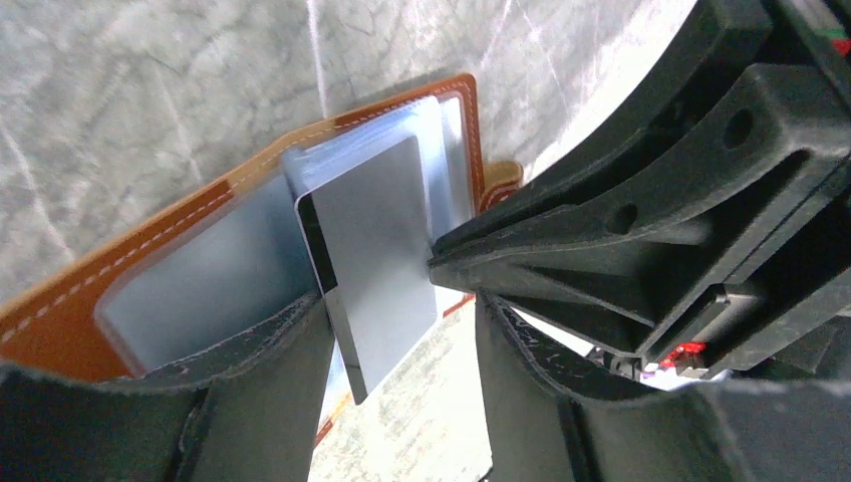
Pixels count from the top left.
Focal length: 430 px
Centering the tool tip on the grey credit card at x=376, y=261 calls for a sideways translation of 1.0 centimetres to the left.
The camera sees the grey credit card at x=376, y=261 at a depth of 14.8 centimetres.
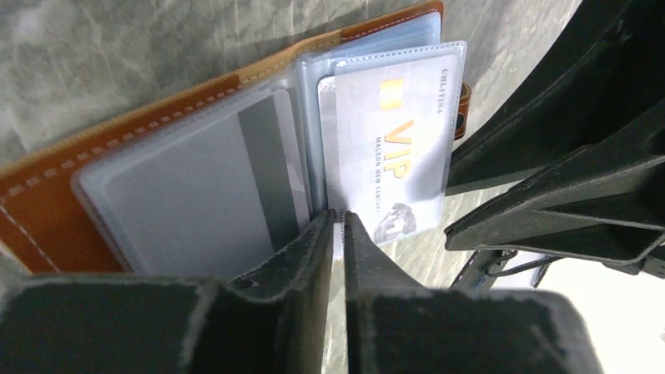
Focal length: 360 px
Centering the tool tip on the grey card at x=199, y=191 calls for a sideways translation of 3.4 centimetres to the left.
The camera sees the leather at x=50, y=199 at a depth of 7.2 centimetres.
